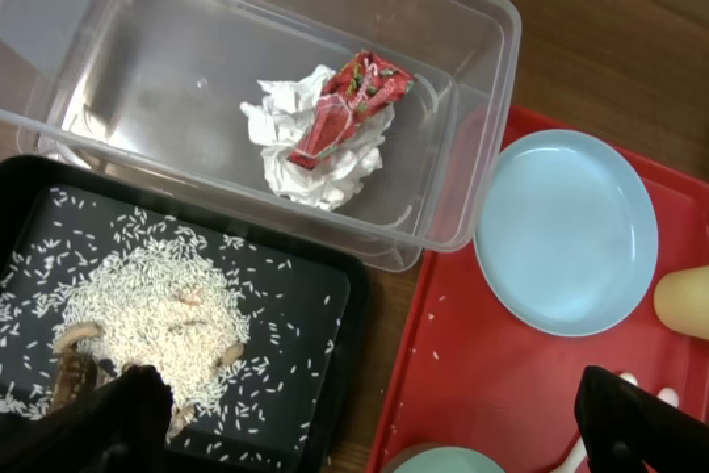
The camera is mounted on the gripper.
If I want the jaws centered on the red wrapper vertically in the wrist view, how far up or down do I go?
32mm up.
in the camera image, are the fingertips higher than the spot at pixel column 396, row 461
Yes.
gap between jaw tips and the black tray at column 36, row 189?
335mm.
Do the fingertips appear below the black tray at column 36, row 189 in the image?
Yes.
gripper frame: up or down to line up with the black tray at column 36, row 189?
Down.
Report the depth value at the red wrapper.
346mm.
